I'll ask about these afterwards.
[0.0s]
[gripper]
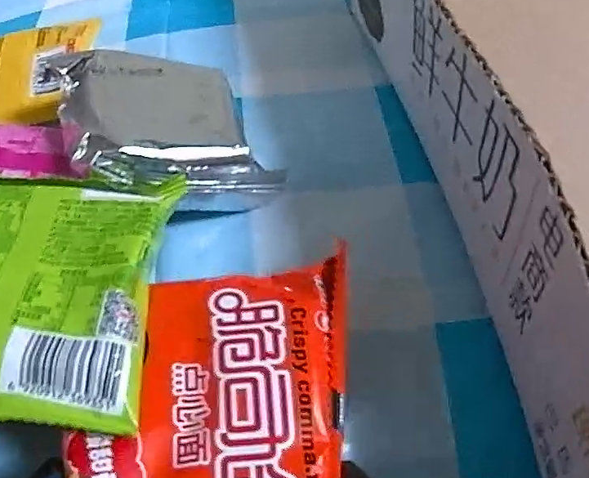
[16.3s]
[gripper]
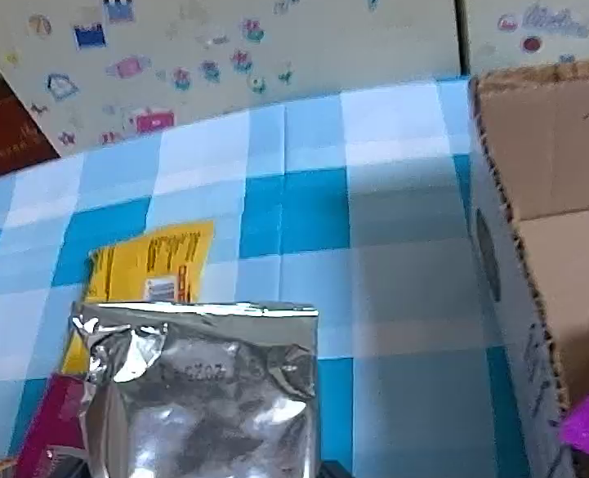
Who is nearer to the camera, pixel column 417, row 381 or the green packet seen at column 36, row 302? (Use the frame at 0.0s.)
green packet seen at column 36, row 302
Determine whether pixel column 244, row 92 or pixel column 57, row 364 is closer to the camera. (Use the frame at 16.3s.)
pixel column 57, row 364
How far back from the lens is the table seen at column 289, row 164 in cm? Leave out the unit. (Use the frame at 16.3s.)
32.5
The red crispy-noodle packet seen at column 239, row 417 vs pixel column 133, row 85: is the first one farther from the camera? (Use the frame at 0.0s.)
no
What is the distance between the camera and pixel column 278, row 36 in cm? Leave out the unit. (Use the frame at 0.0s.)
27.6
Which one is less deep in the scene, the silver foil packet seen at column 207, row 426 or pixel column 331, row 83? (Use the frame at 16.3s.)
silver foil packet seen at column 207, row 426
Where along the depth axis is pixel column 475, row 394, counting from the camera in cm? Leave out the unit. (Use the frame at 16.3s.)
22.7
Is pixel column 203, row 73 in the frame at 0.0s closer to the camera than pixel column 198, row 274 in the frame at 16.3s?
yes
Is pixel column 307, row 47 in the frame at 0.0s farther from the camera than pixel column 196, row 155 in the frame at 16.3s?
no
